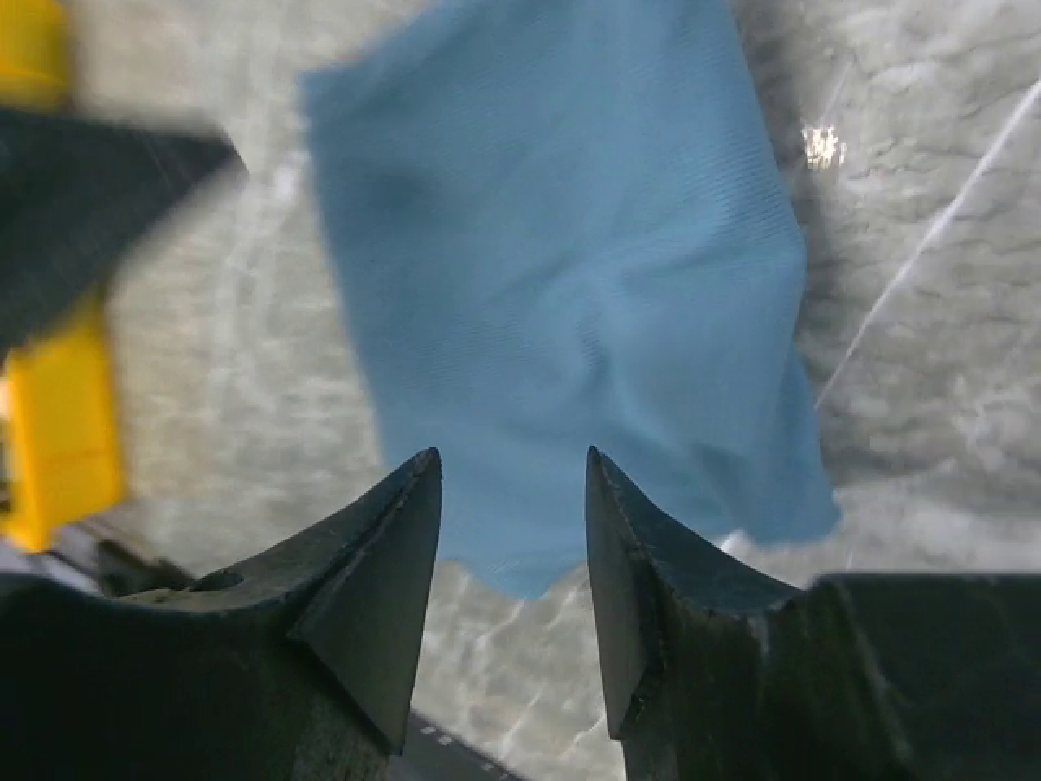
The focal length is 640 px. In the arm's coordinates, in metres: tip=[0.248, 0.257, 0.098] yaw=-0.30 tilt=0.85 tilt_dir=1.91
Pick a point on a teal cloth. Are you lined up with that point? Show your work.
Teal cloth: at (565, 243)
Spot straight below the gripper: (647, 403)
Offset right in the image ≈ -0.039 m
Offset up in the image ≈ 0.051 m
Image right, in the arm's axes = (cos(yaw), sin(yaw)) = (cos(-0.30), sin(-0.30)) = (0.955, -0.296)
Image up, in the arm's axes = (-sin(yaw), cos(yaw)) = (0.296, 0.955)
Move = offset right × image right + offset up × image up = -0.039 × (0.955, -0.296) + 0.051 × (0.296, 0.955) = (-0.022, 0.060) m
New position = tip + move = (0.248, 0.257) + (-0.022, 0.060) = (0.226, 0.317) m
Distance to move = √((-0.022)² + 0.060²) = 0.064 m
Lined up (within 0.02 m)? 0.064 ≥ 0.02, so no
